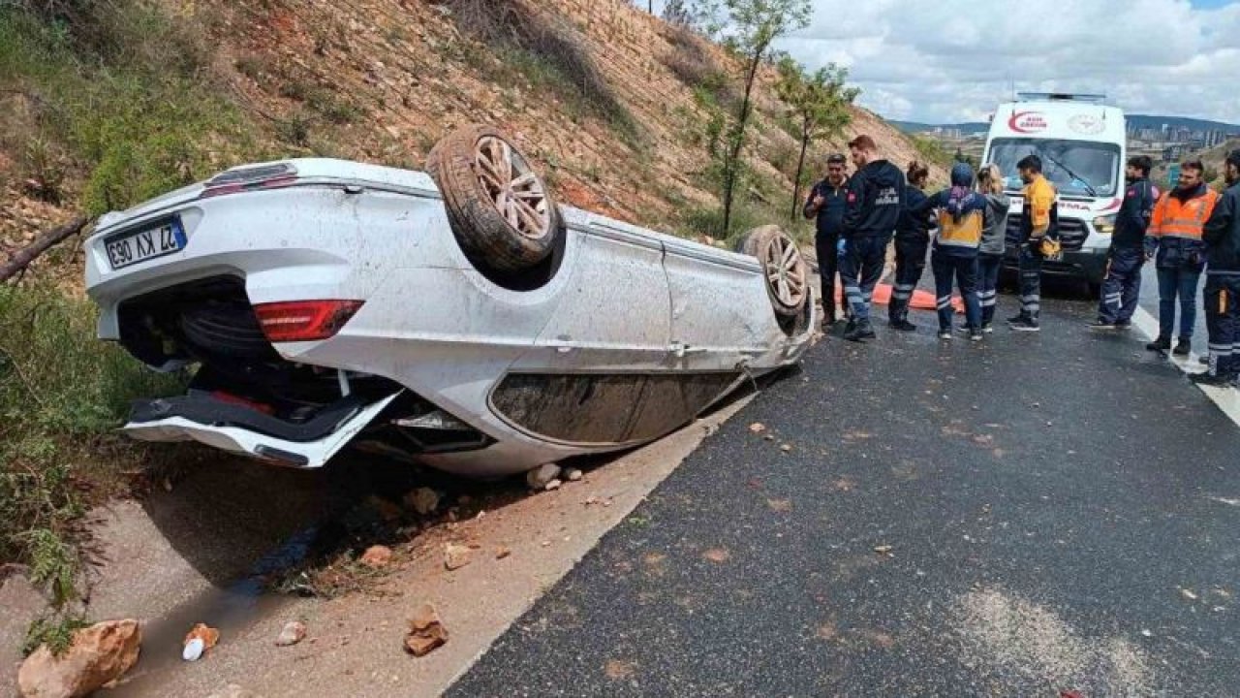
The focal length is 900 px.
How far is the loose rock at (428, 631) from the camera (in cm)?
331.8
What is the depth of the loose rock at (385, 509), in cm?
493.8
